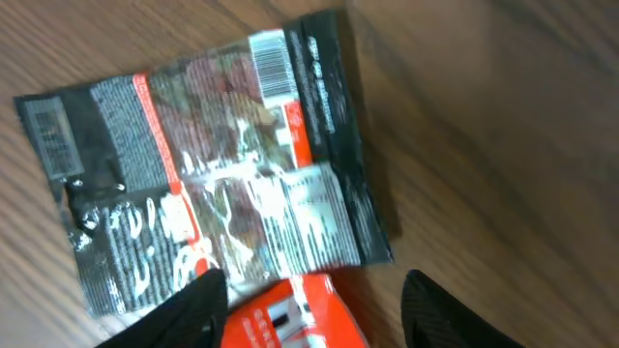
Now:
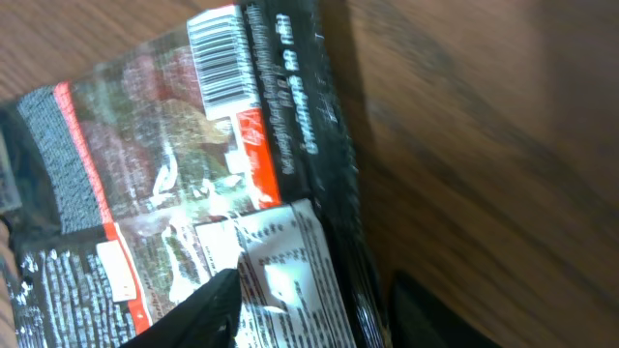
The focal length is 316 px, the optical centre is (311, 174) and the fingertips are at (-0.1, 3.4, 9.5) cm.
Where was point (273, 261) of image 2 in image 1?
[307, 202]
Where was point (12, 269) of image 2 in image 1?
[71, 224]
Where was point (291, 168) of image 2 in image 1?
[319, 140]
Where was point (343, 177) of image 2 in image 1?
[352, 146]
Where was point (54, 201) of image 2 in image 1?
[119, 167]
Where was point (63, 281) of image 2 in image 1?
[126, 230]
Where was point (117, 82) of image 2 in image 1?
[189, 77]
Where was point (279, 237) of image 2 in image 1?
[310, 186]
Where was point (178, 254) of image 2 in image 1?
[234, 202]
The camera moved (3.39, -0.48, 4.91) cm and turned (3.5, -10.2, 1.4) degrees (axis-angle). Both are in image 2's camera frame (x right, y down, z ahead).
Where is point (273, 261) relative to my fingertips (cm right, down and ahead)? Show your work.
Same point in image 1: (307, 202)
Lens distortion: small
With the camera's turn undone = (307, 202) rotated by (-3.5, 10.2, -1.4) degrees = (365, 222)
Disparity in x = 365 - 273 = 92 px
Pixels from centre = 365 - 311 = 54 px
Depth = (focal length × move right - pixels from centre × move ahead) / disparity = (316 × 3.39 - 54 × 4.91) / 92 = (1071.24 - 265.14) / 92 = 806.1 / 92 = 8.8 cm
Right of the camera = (x - centre x) × depth / focal length = (273 - 311) × 8.8 / 316 = -1.1 cm
Down from the camera = (y - centre y) × depth / focal length = (261 - 174) × 8.8 / 316 = 2.4 cm
Offset = (right, down, depth) - fingertips = (-1.1, 2.4, 8.8) - (-0.1, 3.4, 9.5) = (-1.0, -1.0, -0.7) cm
Would the fingertips close on that exact spot? maybe
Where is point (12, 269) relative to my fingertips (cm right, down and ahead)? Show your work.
Same point in image 1: (71, 224)
Lens distortion: small
With the camera's turn undone = (71, 224) rotated by (-3.5, 10.2, -1.4) degrees = (149, 242)
Disparity in x = 149 - 12 = 137 px
Pixels from centre = 149 - 311 = -162 px
Depth = (focal length × move right - pixels from centre × move ahead) / disparity = (316 × 3.39 - (-162) × 4.91) / 137 = (1071.24 - (-795.42)) / 137 = 1866.66 / 137 = 13.6 cm
Right of the camera ≈ -13.1 cm
Down from the camera ≈ 4.2 cm
Offset = (right, down, depth) - fingertips = (-13.1, 4.2, 13.6) - (-0.1, 3.4, 9.5) = (-13.0, 0.8, 4.1) cm
Would the fingertips close on that exact spot? no
